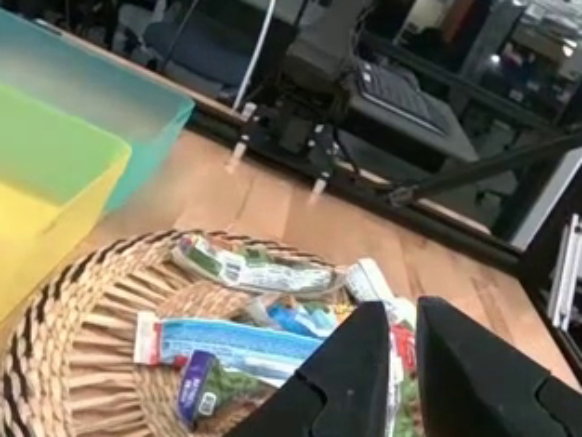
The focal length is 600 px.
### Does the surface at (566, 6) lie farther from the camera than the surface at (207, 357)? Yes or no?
yes

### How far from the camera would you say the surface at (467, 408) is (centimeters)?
approx. 7.1 cm

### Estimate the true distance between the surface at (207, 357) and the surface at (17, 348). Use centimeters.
approx. 9.3 cm

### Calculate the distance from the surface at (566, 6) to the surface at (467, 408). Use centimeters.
approx. 293.9 cm

